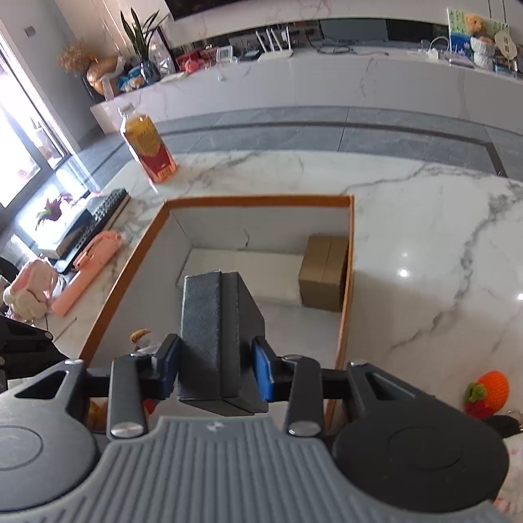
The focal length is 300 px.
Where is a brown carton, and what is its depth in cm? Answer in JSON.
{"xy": [321, 276], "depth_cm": 27.7}
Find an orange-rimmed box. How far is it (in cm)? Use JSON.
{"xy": [256, 237], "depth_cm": 34.2}
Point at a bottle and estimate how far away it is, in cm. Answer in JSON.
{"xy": [138, 129], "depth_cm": 51.7}
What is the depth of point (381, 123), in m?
1.17
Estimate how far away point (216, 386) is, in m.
0.11
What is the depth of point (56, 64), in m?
1.86
